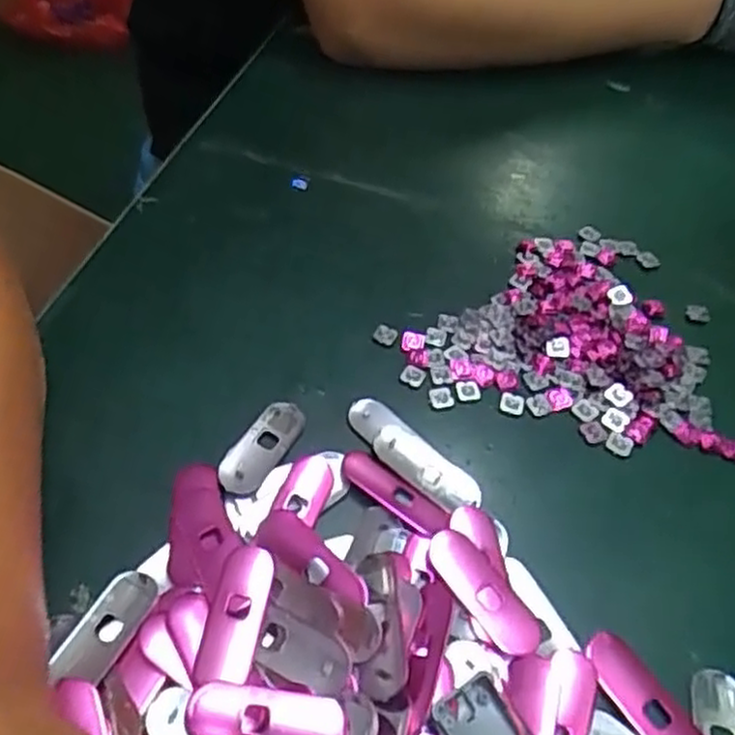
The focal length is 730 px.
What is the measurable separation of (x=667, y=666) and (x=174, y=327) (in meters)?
0.245

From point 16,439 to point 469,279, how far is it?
0.229m

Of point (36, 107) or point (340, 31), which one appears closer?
point (340, 31)

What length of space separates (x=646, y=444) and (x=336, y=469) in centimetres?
13.7

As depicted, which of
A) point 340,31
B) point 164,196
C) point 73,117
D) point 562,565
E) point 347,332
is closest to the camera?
point 562,565

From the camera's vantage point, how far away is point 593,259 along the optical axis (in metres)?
0.397

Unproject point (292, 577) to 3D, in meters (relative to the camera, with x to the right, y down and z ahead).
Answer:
(-0.028, 0.076, 0.270)

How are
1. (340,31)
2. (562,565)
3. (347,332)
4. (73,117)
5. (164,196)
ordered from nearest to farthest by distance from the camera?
(562,565), (347,332), (164,196), (340,31), (73,117)

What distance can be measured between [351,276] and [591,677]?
0.209m

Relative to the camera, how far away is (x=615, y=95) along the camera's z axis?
502mm

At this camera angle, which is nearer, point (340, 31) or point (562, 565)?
point (562, 565)

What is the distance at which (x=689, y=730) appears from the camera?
26.3 centimetres

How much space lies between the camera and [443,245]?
0.400m

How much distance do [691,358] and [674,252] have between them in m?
0.076

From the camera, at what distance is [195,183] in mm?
404

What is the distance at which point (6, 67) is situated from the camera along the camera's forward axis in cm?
150.2

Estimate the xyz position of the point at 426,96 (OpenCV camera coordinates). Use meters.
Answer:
(0.039, -0.181, 0.473)

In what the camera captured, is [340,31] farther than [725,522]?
Yes

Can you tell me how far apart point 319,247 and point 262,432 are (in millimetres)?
126

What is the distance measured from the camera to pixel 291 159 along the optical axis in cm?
42.2

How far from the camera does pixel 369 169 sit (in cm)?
42.3

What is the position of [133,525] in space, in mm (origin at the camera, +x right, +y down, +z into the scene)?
(-92, 61, 285)

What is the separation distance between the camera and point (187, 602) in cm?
26.1
